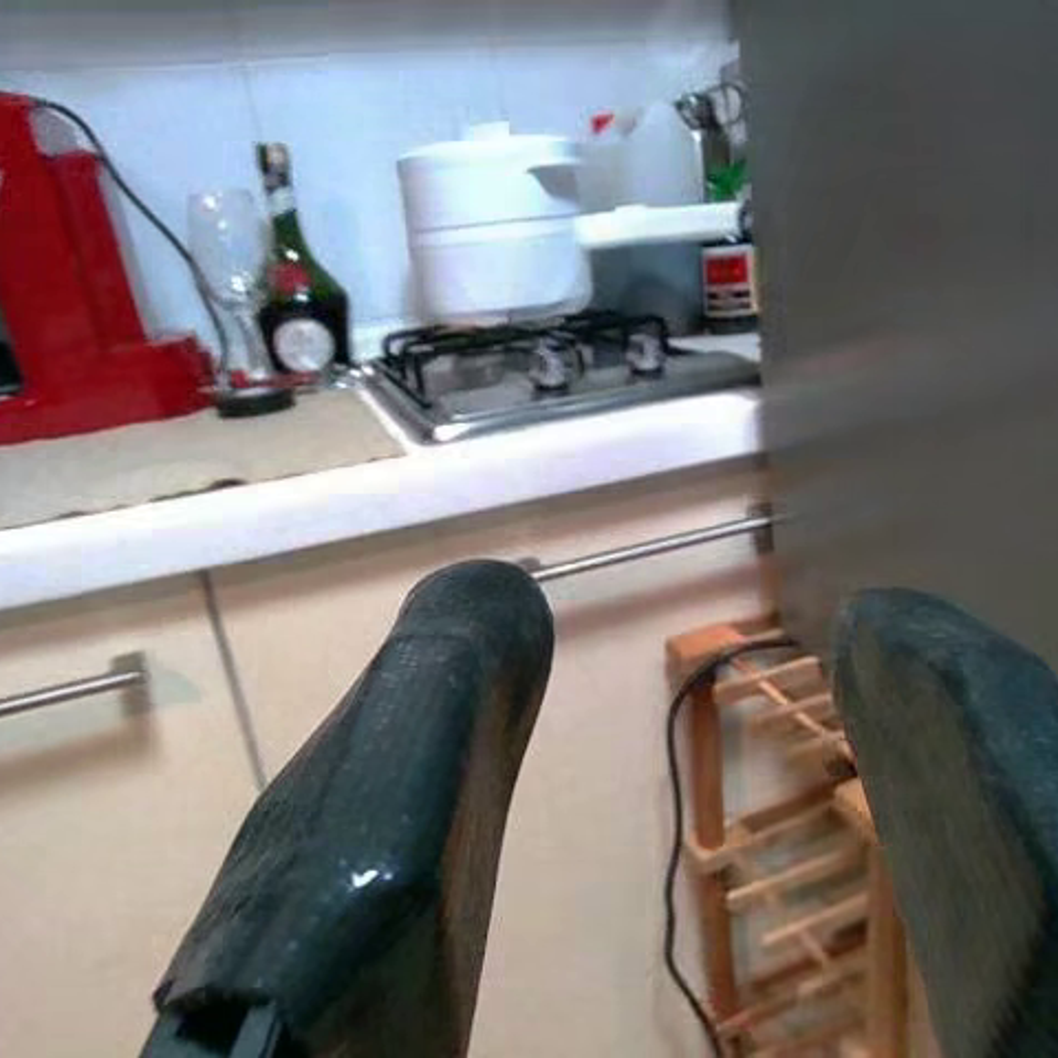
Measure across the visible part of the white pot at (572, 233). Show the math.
Physical span ≈ 15.9 cm
Opposite edges: (561, 138), (582, 306)
Span in the image = √((582 - 561)² + (306 - 138)²) = 169 px
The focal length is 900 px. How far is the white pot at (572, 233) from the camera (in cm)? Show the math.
Depth = focal length · physical span / span in the image = 900 · 15.9 / 169 = 84.7 cm
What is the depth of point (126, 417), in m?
0.797
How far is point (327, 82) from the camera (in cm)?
93.4
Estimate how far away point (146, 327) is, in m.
0.897
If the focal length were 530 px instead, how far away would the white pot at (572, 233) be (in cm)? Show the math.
Depth = focal length · physical span / span in the image = 530 · 15.9 / 169 = 49.9 cm
